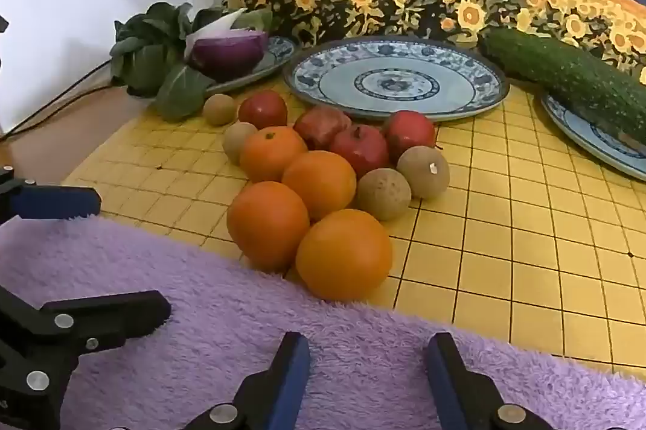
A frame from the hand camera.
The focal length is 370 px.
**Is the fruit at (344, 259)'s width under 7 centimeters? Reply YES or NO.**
YES

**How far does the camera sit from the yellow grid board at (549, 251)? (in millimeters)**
167 millimeters

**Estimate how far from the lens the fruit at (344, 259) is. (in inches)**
5.1 inches

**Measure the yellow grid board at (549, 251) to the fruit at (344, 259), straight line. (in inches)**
4.1 inches

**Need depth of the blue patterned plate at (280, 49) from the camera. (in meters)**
0.332 meters

